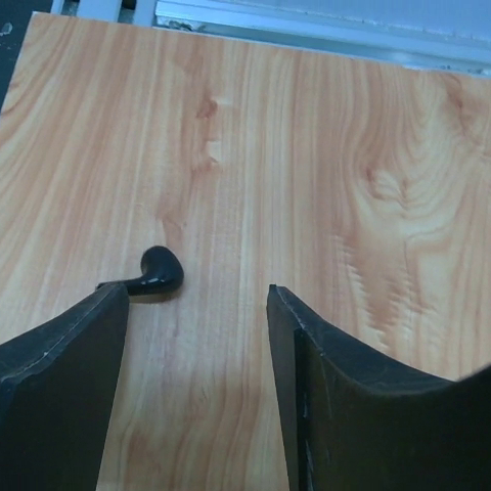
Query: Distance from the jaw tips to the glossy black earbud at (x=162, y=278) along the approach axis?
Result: Roughly 0.5 in
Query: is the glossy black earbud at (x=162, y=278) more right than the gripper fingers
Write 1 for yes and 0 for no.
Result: 0
